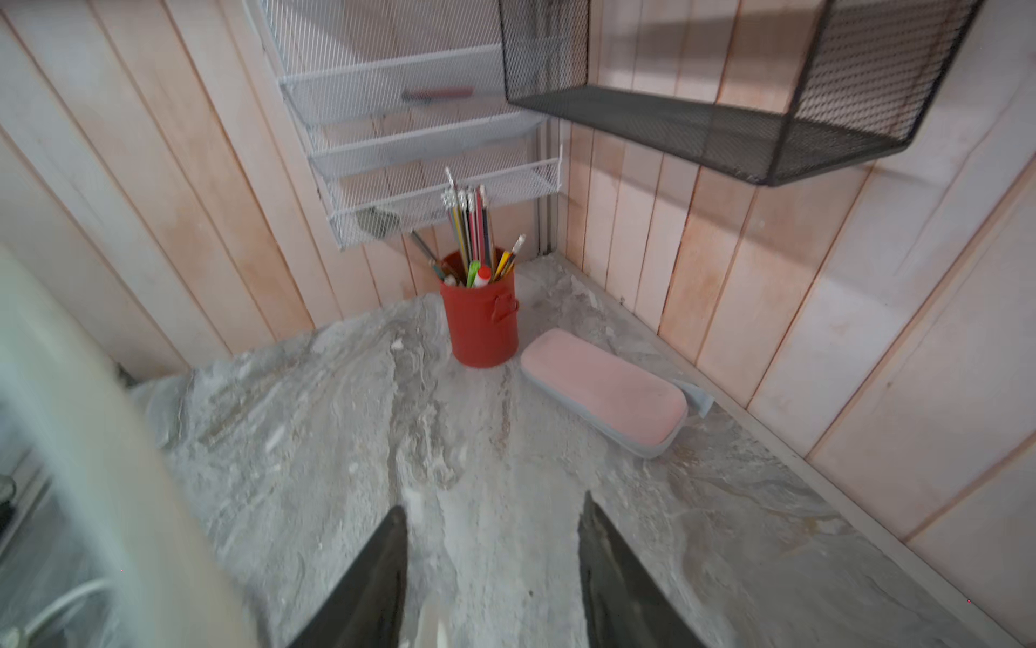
the pink case width (cm): 7.5
the red pencil cup camera distance (cm): 42.3
the pink case distance to camera (cm): 36.9
est. distance the red pencil cup @ (479, 320) to the pink case @ (605, 392) (cm): 15.8
